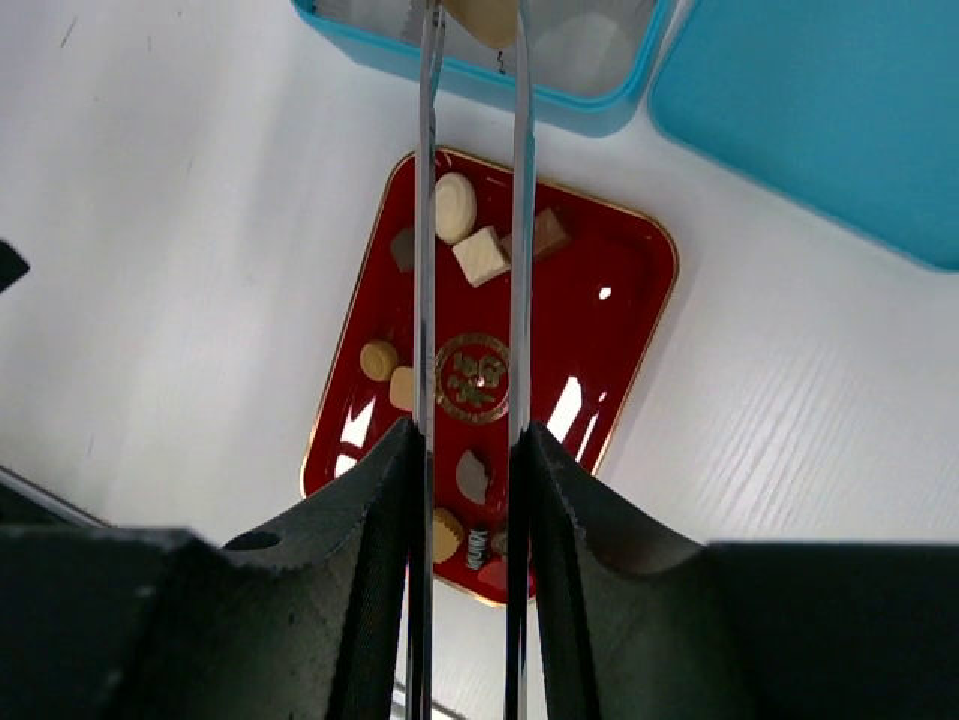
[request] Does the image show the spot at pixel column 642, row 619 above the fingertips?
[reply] No.
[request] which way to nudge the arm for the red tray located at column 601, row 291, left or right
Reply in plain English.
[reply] It's right for the red tray located at column 601, row 291.
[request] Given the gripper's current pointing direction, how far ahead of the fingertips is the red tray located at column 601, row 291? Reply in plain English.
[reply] Something like 15.6 cm.
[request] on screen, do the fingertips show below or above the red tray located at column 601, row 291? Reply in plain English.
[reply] In the 2D image, the fingertips are below the red tray located at column 601, row 291.
